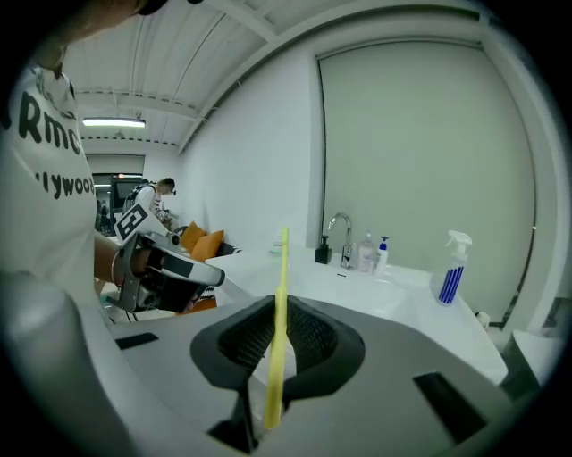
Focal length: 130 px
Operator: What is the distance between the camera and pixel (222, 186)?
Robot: Approx. 1.45 meters
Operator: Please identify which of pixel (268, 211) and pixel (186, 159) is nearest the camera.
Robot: Pixel (268, 211)
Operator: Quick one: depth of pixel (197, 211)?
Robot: Approx. 2.13 meters
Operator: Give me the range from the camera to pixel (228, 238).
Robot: Approx. 1.44 meters
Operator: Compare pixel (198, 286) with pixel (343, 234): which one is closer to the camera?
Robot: Pixel (198, 286)
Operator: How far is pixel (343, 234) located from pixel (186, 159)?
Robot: Approx. 3.78 meters
